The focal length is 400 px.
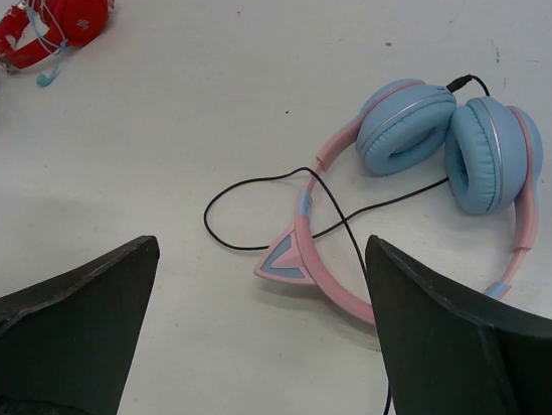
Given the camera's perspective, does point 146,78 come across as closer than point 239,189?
No

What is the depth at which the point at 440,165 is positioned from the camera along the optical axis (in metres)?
0.36

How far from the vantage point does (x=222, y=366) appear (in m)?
0.32

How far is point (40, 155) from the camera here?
477mm

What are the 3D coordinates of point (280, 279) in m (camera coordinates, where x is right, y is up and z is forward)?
(0.003, -0.057, 0.312)

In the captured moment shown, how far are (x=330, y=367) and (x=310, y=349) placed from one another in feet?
0.07

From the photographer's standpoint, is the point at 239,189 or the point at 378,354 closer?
the point at 378,354

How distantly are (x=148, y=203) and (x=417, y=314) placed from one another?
1.164ft

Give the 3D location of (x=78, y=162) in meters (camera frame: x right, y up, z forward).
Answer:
(-0.231, 0.052, 0.458)

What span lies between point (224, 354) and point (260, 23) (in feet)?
1.30

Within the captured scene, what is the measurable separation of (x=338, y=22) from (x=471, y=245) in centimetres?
30.5

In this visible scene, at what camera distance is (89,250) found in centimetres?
39.9

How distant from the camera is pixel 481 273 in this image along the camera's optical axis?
0.31m

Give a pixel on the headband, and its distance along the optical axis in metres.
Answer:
(305, 247), 0.316 metres

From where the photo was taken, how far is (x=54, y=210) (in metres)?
0.43

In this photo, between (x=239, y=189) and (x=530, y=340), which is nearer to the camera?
(x=530, y=340)

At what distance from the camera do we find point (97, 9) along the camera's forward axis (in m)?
0.53

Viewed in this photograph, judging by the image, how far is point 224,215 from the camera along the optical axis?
384 mm
